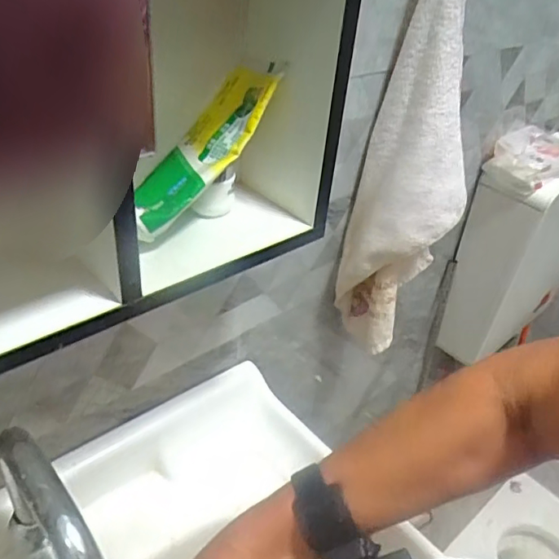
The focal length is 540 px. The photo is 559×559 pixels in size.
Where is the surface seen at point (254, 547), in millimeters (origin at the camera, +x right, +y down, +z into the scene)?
(-17, 182, 367)

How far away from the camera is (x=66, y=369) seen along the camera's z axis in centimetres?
52.2

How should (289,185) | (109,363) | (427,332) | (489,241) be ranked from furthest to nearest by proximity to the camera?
(427,332) → (489,241) → (109,363) → (289,185)

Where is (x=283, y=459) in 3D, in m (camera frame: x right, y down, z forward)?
(0.004, 0.212, 0.639)

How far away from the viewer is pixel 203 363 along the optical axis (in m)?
0.663

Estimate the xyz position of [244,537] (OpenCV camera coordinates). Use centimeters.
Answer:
(-2.4, 17.8, 37.2)

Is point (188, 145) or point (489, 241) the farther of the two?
point (489, 241)

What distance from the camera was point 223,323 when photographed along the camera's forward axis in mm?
645

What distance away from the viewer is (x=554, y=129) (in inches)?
41.56

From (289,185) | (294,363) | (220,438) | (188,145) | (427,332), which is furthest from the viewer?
(427,332)

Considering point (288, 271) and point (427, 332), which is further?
point (427, 332)

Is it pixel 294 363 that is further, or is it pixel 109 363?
pixel 294 363

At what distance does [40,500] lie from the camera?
33.9cm

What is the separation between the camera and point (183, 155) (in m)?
0.444

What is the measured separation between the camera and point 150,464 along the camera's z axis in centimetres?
61.6

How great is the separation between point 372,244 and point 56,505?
45.4cm

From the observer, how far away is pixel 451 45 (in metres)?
0.567

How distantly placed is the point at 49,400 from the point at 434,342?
0.810 metres

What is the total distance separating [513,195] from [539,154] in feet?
0.247

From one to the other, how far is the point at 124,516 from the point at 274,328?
0.287m

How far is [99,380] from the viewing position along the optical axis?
0.559 metres

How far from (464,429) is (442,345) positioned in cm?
81.0

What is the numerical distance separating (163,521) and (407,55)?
0.577 meters
